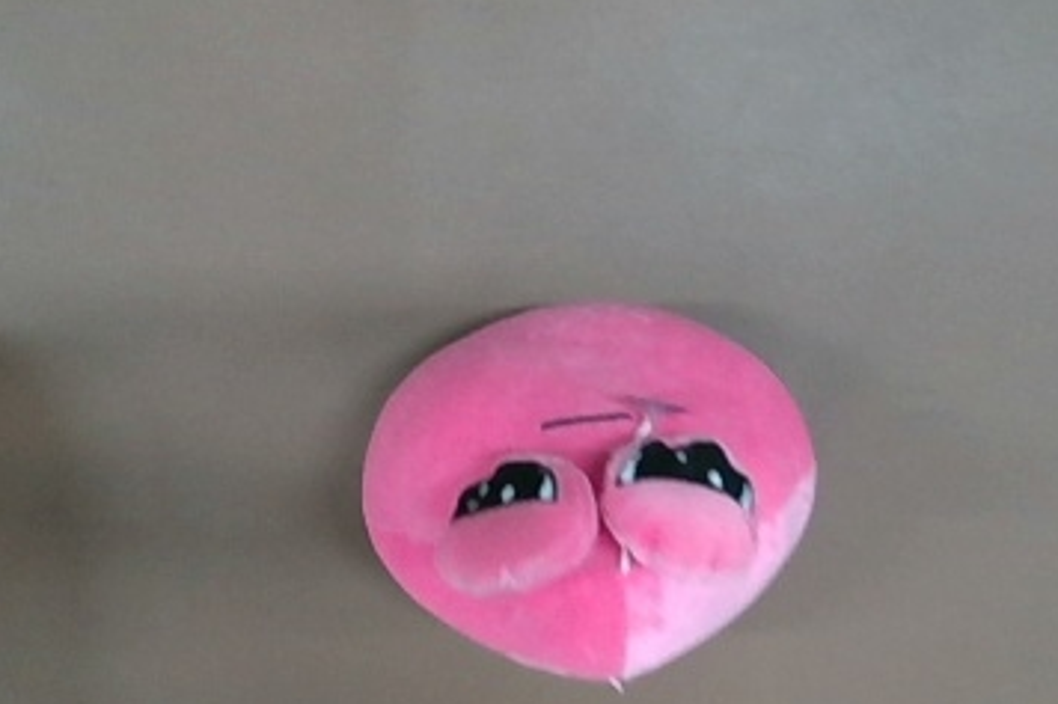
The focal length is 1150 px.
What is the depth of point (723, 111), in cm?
53.3
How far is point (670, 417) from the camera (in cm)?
42.5
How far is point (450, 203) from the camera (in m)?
0.543
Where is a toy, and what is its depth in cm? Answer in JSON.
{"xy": [589, 482], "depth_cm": 40.5}
